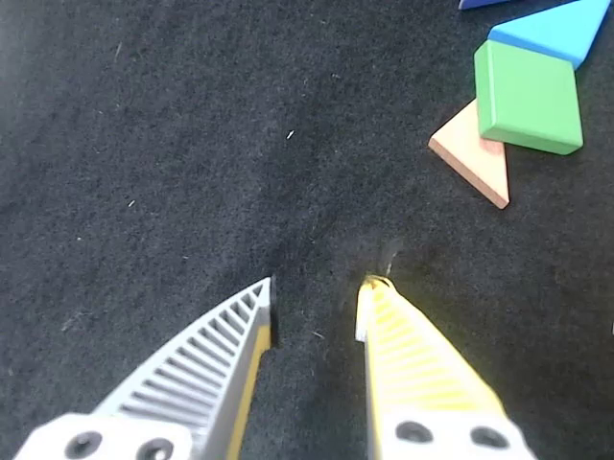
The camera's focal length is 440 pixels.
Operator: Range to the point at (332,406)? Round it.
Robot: 0.14 m.
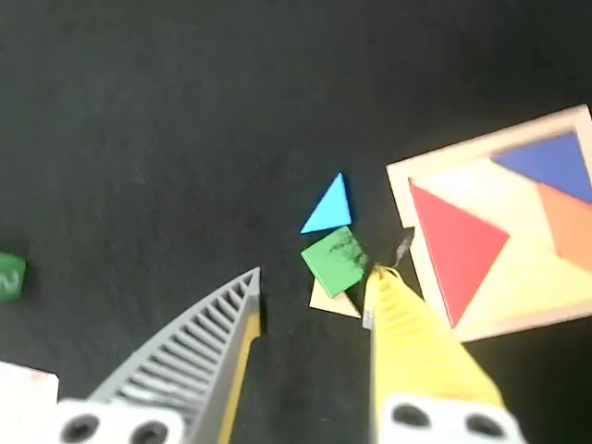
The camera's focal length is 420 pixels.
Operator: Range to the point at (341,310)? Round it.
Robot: 0.27 m.
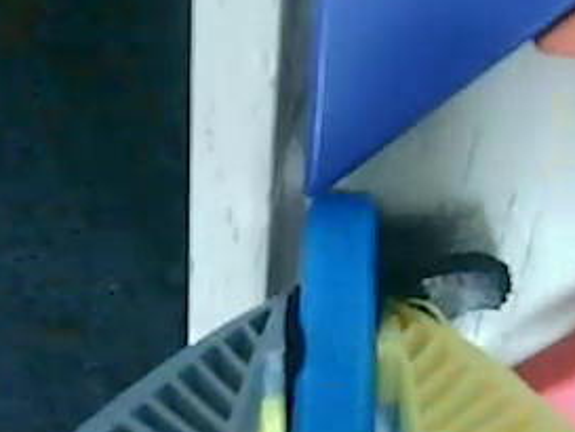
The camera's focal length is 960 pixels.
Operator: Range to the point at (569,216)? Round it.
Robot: 0.11 m.
